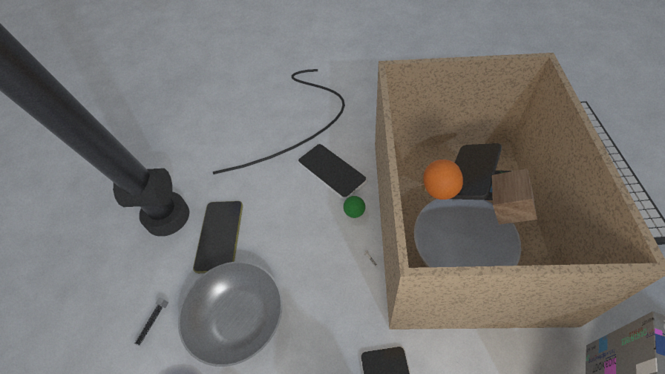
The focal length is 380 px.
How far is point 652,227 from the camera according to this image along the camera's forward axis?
681 millimetres

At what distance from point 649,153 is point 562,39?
40.4cm

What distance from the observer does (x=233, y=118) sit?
0.931m

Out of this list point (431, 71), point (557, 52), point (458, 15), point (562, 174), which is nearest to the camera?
point (562, 174)

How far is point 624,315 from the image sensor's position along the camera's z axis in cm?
61.1

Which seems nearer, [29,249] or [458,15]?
[29,249]

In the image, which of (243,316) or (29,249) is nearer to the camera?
(243,316)

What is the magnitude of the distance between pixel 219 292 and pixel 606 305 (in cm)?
58.7

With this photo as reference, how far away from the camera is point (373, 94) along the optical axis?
949 mm

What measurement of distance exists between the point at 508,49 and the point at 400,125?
0.467 metres

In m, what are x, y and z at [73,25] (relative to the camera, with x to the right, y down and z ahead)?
(-0.829, -0.516, 1.225)

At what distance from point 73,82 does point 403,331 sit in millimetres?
1068

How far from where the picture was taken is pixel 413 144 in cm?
83.6

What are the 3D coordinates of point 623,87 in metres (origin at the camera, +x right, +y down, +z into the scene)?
(0.690, -0.235, 0.909)

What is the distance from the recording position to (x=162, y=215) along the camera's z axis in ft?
2.372

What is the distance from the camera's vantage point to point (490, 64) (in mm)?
668

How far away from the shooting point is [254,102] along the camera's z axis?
0.960 meters

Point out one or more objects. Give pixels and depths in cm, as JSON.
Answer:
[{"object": "bolt", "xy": [151, 320], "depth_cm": 64.0}, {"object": "phone", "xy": [332, 171], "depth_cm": 80.6}, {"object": "block", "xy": [513, 197], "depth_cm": 53.4}]
